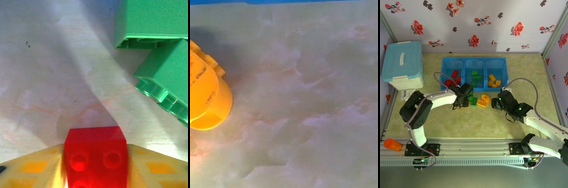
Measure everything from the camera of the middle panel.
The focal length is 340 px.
the point at (213,77) observed depth = 197 millimeters
3D distance between the point at (213,77) and the point at (236,133) = 43 millimeters
distance camera to the point at (249,164) = 213 millimeters
the point at (227,72) depth = 230 millimeters
depth at the point at (236,133) = 219 millimeters
